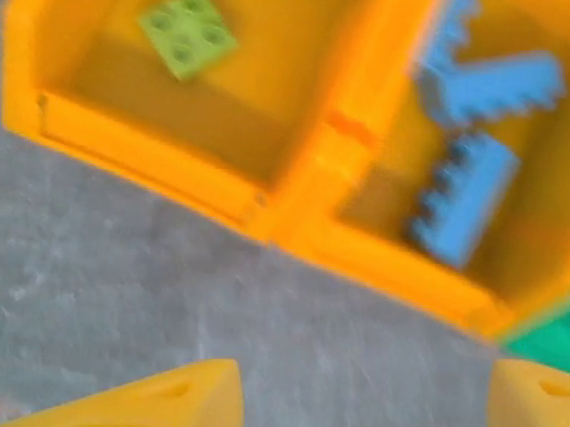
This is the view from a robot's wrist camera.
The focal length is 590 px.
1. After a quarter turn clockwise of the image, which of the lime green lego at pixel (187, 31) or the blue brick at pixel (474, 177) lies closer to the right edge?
the lime green lego
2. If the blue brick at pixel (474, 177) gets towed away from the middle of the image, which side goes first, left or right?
right
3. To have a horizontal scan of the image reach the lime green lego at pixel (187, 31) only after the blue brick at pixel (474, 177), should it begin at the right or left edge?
right
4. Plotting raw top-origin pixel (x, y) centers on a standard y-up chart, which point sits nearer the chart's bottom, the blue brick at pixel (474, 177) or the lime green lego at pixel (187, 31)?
the lime green lego
